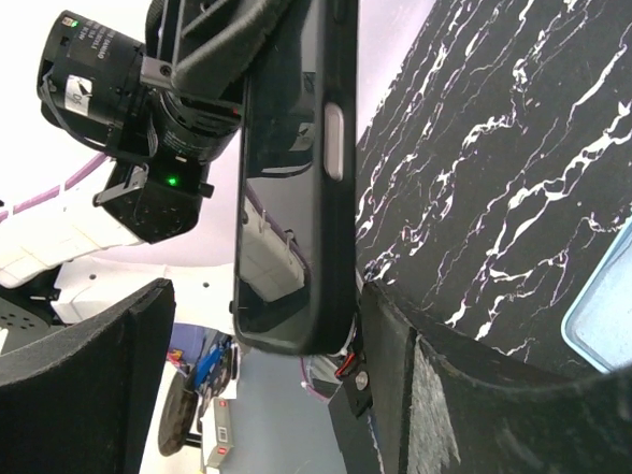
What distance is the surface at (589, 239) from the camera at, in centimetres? 32.2 centimetres
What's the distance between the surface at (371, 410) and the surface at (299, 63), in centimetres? 41.5 centimetres
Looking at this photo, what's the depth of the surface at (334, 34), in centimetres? 12.3 centimetres
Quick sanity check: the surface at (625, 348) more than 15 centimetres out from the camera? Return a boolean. True
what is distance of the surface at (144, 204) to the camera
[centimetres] 33.3 centimetres
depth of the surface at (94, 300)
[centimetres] 46.3 centimetres
